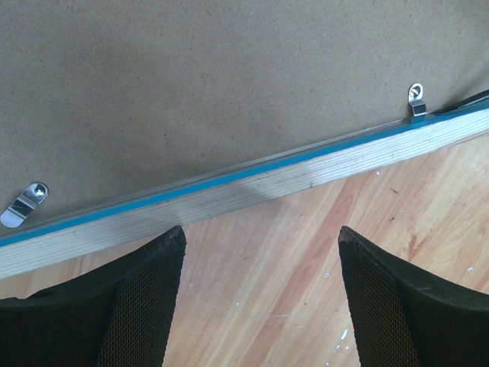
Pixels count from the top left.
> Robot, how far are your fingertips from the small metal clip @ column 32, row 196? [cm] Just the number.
10.0
